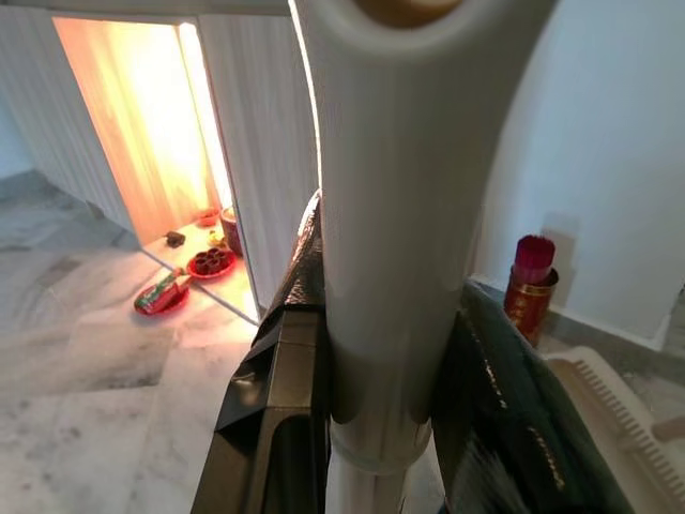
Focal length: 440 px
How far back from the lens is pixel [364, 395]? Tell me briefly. Roughly 7.6 cm.
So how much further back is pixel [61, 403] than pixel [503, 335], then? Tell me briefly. About 95.2 cm.
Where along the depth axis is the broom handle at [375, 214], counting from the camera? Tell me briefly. About 5.7 cm.
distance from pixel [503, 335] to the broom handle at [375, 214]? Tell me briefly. Straight line: 2.8 cm.
